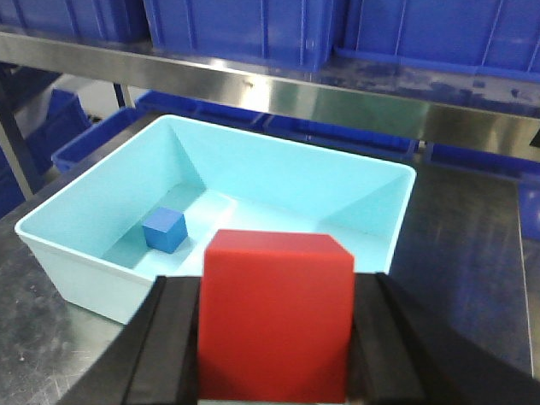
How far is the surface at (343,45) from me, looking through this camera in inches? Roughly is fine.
29 inches.
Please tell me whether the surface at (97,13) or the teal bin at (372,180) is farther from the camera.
The surface at (97,13).
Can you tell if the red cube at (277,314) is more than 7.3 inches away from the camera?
Nope.
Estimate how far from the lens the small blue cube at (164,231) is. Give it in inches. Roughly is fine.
18 inches.
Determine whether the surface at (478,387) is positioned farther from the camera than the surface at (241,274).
Nope.
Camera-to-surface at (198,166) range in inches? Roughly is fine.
22 inches.
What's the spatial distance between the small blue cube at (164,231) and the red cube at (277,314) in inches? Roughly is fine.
15 inches.
